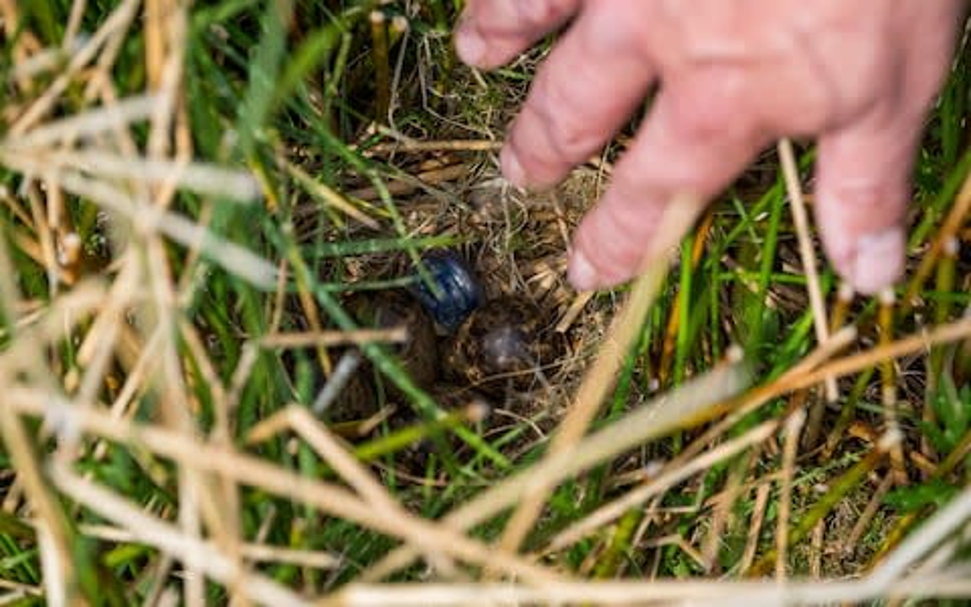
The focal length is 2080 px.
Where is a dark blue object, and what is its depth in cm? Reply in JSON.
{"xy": [448, 290], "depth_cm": 51.5}
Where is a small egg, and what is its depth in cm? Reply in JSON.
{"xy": [498, 347], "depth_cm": 50.2}
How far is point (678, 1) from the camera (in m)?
0.377
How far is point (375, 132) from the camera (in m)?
0.502
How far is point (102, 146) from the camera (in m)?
0.345
